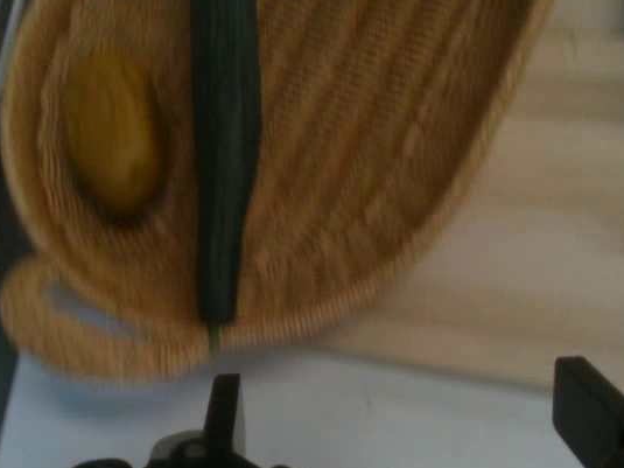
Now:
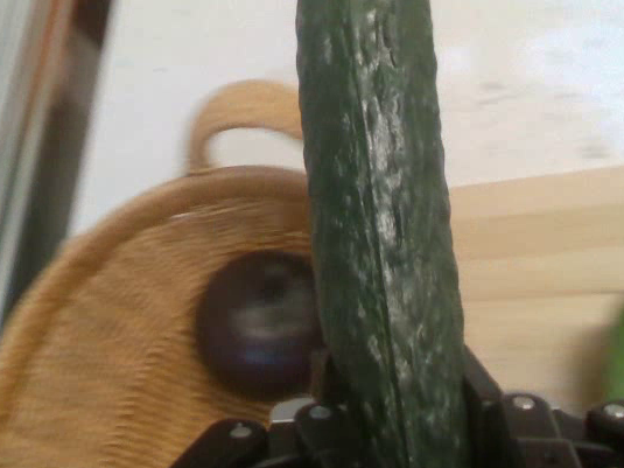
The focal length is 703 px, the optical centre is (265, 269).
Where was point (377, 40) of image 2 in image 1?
out of view
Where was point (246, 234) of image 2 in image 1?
out of view
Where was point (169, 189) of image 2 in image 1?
out of view
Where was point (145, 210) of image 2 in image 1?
out of view
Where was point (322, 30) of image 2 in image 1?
out of view
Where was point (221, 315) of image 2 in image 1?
out of view
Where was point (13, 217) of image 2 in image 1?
out of view
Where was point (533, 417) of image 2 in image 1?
on the gripper
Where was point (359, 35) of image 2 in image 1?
out of view
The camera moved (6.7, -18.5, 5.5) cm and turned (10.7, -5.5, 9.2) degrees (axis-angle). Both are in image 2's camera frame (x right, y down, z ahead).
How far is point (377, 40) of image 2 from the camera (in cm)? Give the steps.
Match in image 1: out of view, so can't triangulate
Depth by eye: about 15.4 cm
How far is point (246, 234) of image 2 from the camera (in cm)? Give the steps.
Match in image 1: out of view, so can't triangulate
Depth by eye: about 38.0 cm
